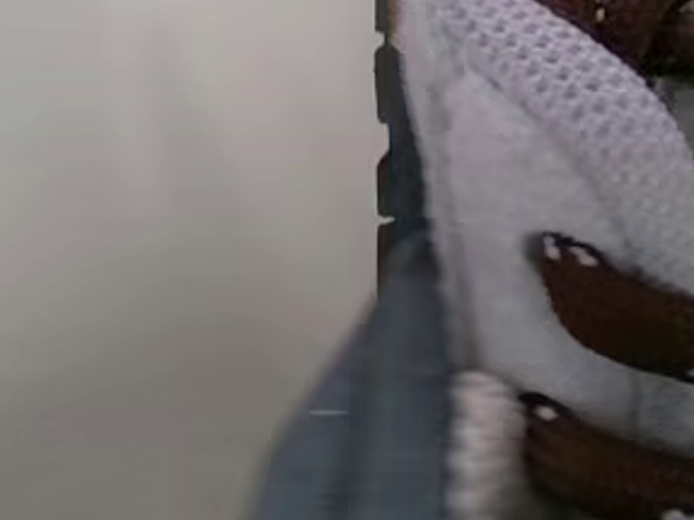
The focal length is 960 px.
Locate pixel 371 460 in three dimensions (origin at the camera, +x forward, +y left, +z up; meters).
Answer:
(0.062, -0.002, -0.013)

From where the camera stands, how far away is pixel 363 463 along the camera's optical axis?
62 millimetres

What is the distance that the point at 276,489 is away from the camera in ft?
0.212

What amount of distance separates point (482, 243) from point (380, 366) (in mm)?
12

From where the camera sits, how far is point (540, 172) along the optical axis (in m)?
0.060

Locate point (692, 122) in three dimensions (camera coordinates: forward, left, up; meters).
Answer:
(0.062, -0.024, 0.009)

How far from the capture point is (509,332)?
0.063 m

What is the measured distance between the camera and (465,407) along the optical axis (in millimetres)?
63

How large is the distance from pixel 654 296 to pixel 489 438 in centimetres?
1.4

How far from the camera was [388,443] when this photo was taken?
0.206 ft

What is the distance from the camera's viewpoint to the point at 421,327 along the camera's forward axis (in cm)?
7.0

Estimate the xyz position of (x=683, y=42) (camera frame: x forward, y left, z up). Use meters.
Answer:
(0.062, -0.023, 0.015)

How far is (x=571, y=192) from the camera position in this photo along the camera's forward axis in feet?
0.193

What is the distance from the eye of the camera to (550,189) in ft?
0.196
